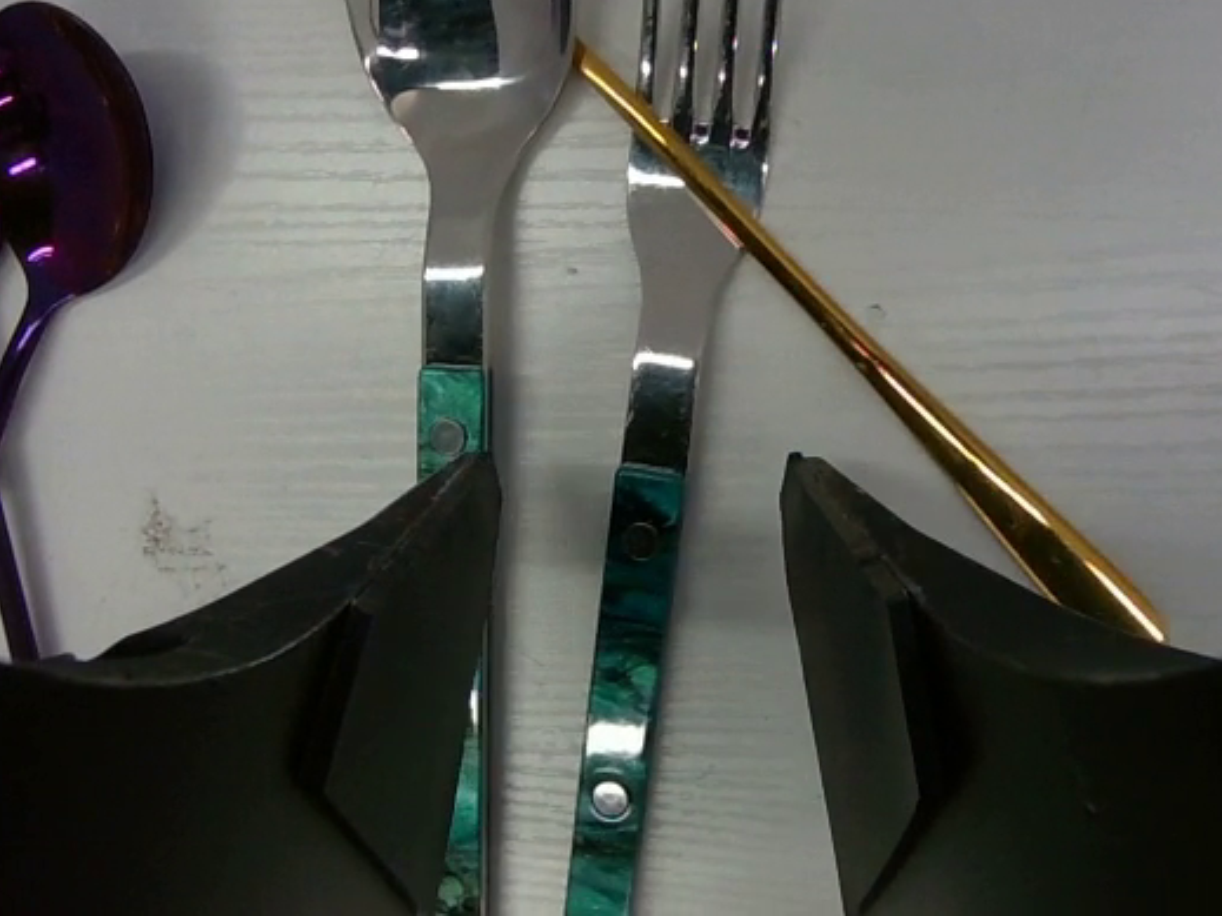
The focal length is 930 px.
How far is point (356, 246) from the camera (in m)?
0.171
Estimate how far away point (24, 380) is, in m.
0.183
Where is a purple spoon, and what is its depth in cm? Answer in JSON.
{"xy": [60, 114], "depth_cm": 15.7}
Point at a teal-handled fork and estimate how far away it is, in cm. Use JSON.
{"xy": [686, 257], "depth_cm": 16.1}
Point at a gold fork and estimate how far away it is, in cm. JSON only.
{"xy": [1063, 563], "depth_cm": 15.5}
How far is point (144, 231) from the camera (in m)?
0.177
